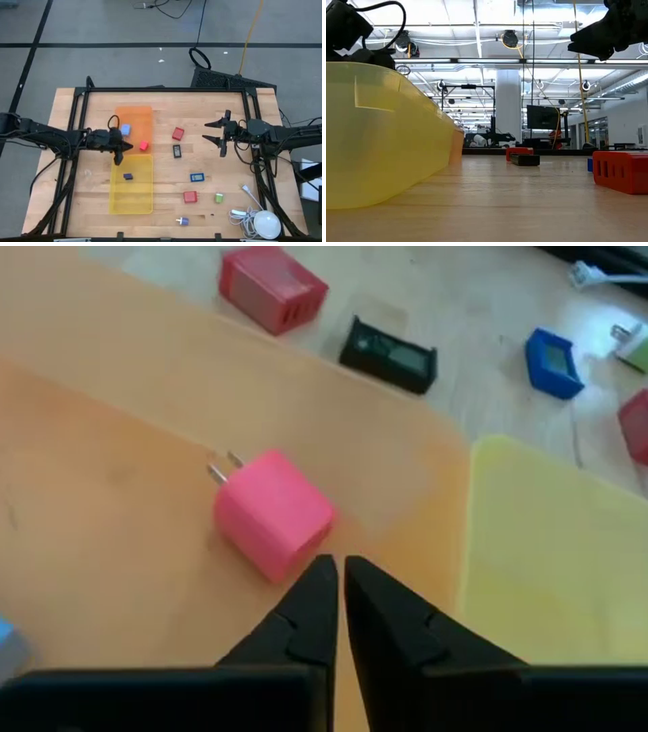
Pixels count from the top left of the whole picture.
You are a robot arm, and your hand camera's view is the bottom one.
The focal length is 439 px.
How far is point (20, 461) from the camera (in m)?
0.18
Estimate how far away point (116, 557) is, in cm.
17.3
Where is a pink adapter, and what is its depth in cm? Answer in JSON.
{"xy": [273, 514], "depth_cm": 16.4}
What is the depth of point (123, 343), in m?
0.24
